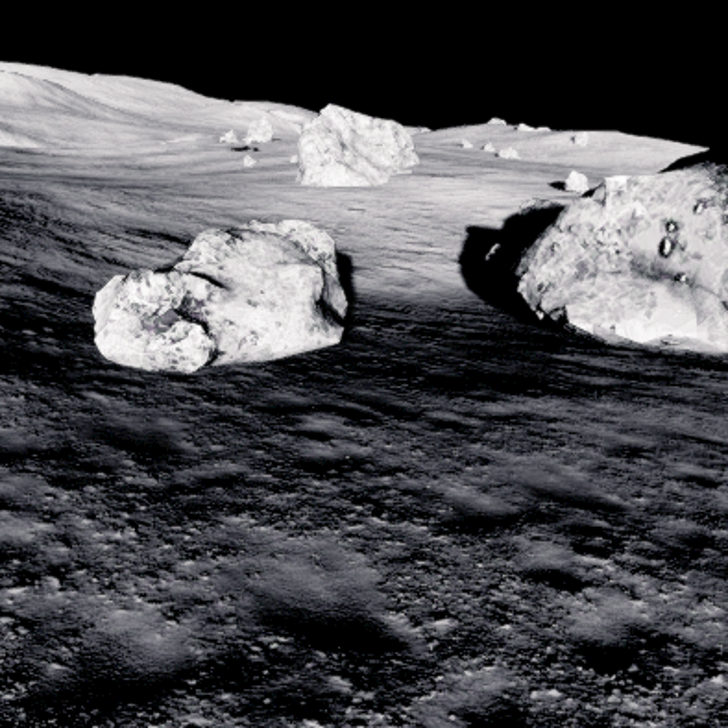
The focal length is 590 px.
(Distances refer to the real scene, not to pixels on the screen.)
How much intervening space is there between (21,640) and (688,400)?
12813 mm

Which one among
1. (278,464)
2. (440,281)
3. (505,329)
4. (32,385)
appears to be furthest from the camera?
(440,281)

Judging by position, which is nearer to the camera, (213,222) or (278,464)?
(278,464)

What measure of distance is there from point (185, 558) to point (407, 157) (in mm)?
64094

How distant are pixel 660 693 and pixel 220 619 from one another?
3.58 metres

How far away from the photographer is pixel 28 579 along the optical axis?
5.32 m

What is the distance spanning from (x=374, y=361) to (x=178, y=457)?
6.54 metres

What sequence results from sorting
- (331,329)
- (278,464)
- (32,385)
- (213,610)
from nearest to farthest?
(213,610), (278,464), (32,385), (331,329)

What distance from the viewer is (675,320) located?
14940 millimetres

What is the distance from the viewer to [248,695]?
174 inches

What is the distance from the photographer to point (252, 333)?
11.6 meters

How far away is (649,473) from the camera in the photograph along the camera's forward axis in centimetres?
887

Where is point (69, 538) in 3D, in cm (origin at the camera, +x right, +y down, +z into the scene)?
(-273, 161, 589)

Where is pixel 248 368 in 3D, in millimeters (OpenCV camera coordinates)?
(-2237, 50, 11900)

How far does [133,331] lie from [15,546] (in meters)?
5.45

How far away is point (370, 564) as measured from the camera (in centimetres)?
602

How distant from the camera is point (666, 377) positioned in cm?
1468

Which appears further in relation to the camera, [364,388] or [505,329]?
[505,329]

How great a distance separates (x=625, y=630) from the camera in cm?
544

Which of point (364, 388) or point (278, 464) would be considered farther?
point (364, 388)

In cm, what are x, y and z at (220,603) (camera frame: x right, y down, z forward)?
(-119, 200, 527)

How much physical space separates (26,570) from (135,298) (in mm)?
5826

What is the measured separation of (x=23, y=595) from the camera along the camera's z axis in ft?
16.8
